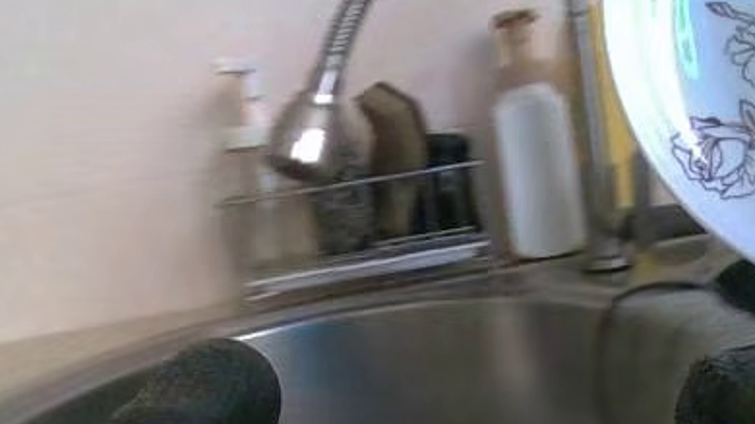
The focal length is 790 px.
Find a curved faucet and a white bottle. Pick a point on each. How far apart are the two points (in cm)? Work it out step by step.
Curved faucet: at (306, 150), depth ≈ 41.5 cm
White bottle: at (539, 171), depth ≈ 61.7 cm
Gap across the image ≈ 15.1 cm
Depth gap = 61.7 - 41.5 = 20.2 cm
Straight-line distance = √(gap across the image² + depth gap²) = √(15.1² + 20.2²) = 25.2 cm
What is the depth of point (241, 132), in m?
0.606
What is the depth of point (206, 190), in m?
0.660
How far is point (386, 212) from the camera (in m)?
0.616
